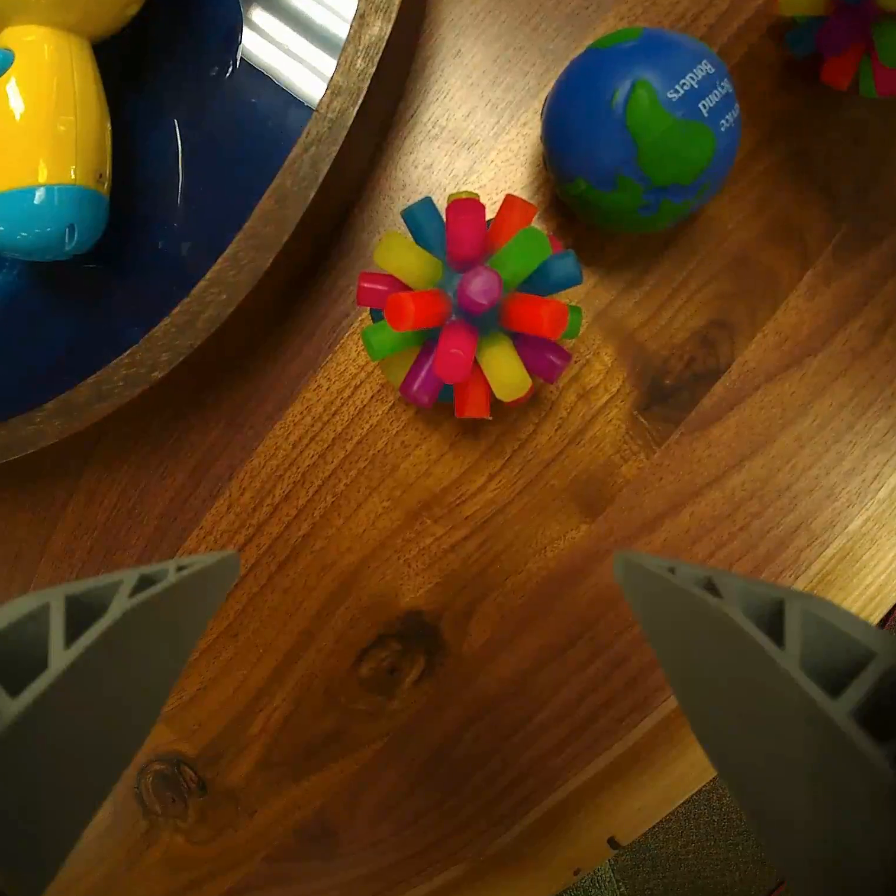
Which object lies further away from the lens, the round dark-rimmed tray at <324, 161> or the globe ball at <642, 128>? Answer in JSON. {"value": "round dark-rimmed tray"}
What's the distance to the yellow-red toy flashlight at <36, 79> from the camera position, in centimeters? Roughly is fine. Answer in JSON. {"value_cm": 17}
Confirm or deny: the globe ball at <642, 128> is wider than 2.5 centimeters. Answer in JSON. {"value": true}
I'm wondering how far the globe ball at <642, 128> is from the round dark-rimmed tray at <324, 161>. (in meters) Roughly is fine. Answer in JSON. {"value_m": 0.10}
